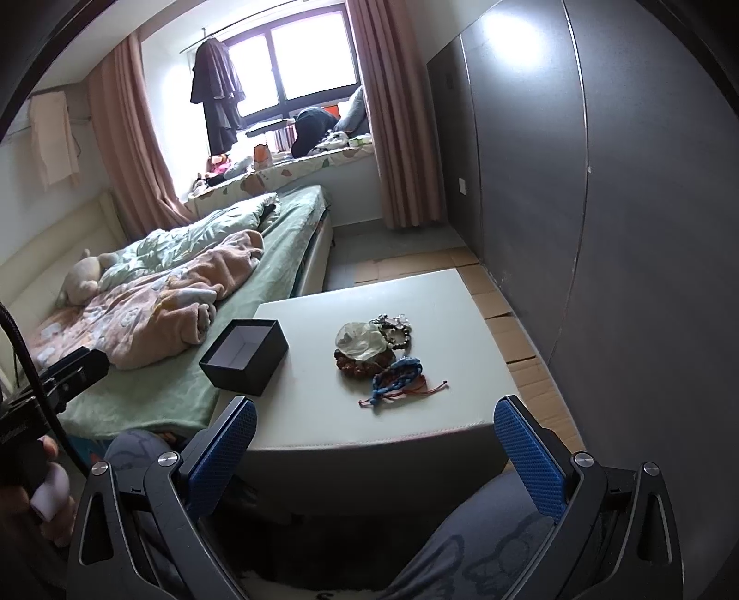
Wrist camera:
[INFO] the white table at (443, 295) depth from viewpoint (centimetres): 51
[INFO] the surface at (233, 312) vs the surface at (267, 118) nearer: surface at (233, 312)
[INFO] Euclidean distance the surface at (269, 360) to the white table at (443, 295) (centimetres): 32
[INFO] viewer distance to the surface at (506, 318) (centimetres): 105
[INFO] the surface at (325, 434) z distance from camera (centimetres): 33
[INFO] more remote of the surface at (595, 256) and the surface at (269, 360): surface at (595, 256)
